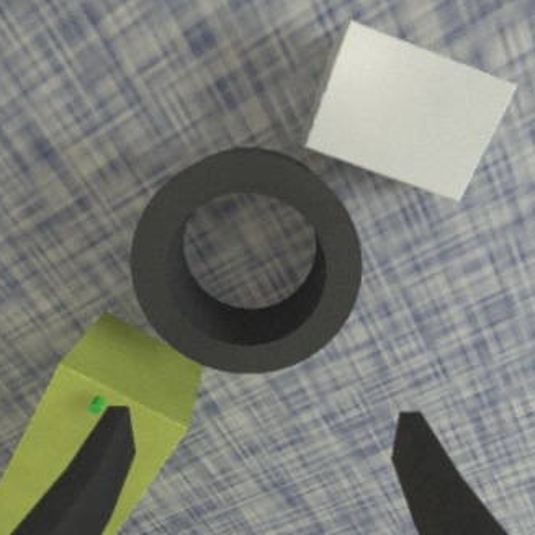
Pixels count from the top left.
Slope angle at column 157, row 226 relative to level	0 degrees
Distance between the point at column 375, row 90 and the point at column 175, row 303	13.1 cm
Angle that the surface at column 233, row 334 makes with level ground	90 degrees
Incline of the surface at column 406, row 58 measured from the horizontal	0 degrees
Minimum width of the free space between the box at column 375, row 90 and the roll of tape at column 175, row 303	0.7 cm
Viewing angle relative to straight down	18 degrees
